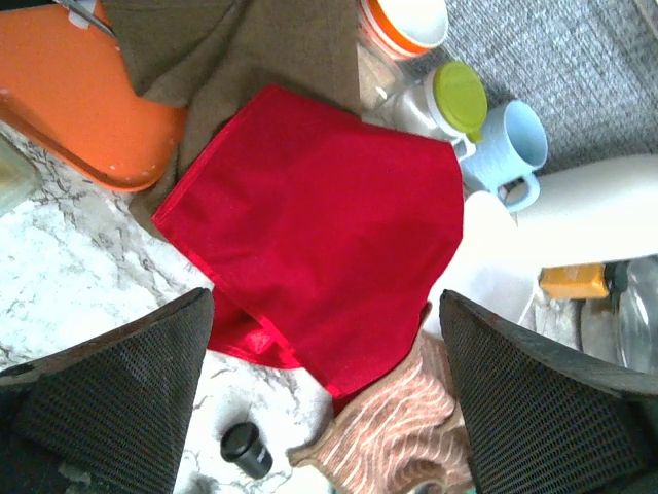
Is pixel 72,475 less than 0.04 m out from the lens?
Nope
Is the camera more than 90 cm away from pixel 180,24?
Nope
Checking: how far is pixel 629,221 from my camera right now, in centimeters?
Maybe 46.8 cm.
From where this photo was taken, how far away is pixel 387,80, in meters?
The camera is 0.441 m from pixel 387,80.
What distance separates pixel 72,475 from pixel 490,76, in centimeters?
About 61.3 cm.
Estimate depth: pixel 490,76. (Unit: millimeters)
It's about 548 mm away.
